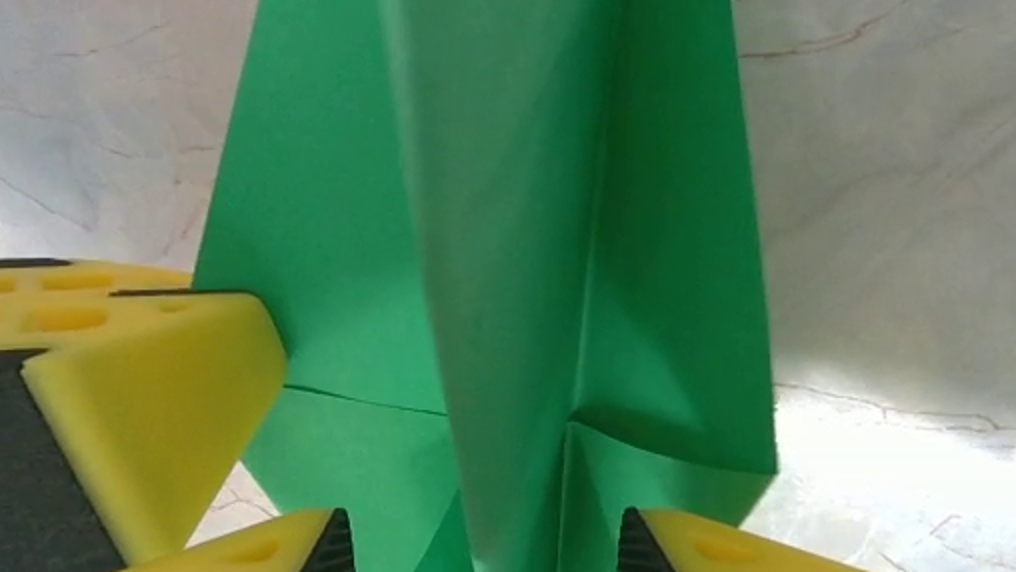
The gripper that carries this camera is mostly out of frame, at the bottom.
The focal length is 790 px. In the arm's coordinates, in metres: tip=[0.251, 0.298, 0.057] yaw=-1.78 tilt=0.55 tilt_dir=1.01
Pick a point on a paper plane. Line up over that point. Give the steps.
Paper plane: at (523, 271)
Where the gripper would land: (596, 422)
Gap right in the image ≈ -0.007 m
Gap up in the image ≈ 0.027 m
Image right, in the arm's axes = (cos(yaw), sin(yaw)) = (cos(-1.78), sin(-1.78)) = (-0.208, -0.978)
Image up, in the arm's axes = (-sin(yaw), cos(yaw)) = (0.978, -0.208)
Move = gap right × image right + gap up × image up = -0.007 × (-0.208, -0.978) + 0.027 × (0.978, -0.208) = (0.028, 0.001) m
Target = tip + move = (0.251, 0.298) + (0.028, 0.001) = (0.279, 0.299) m
Length of the move = √(0.028² + 0.001²) = 0.028 m
Lined up to begin with (within 0.02 m)? 0.028 ≥ 0.02, so no
